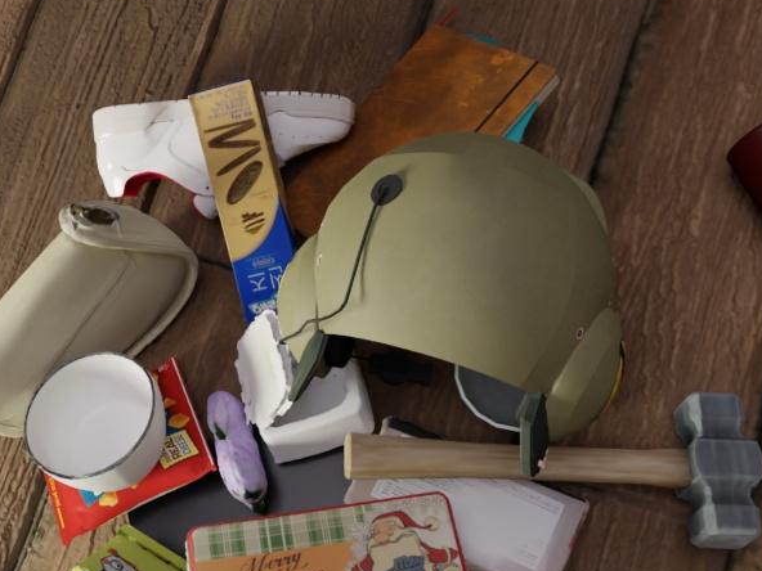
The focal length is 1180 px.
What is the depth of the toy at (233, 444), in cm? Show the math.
Opposite edges: (219, 390), (254, 512)
Physical size: about 10.5 cm
Size in the image = sqrt((254 - 219)^2 + (512 - 390)^2) = 127 px
Depth = focal length * physical size / size in the image = 1180 * 10.5 / 127 = 97.6 cm
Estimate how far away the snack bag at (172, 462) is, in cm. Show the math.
Opposite edges: (45, 486), (196, 414)
Physical size: about 14.4 cm
Size in the image = sqrt((196 - 45)^2 + (486 - 414)^2) = 167 px
Depth = focal length * physical size / size in the image = 1180 * 14.4 / 167 = 101.7 cm
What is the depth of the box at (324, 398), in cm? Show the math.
Opposite edges: (268, 310), (309, 457)
Physical size: about 12.6 cm
Size in the image = sqrt((309 - 268)^2 + (457 - 310)^2) = 153 px
Depth = focal length * physical size / size in the image = 1180 * 12.6 / 153 = 97.2 cm
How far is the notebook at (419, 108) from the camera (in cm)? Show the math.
Opposite edges: (299, 233), (512, 50)
Physical size: about 24.4 cm
Size in the image = sqrt((512 - 299)^2 + (233 - 50)^2) = 281 px
Depth = focal length * physical size / size in the image = 1180 * 24.4 / 281 = 102.5 cm
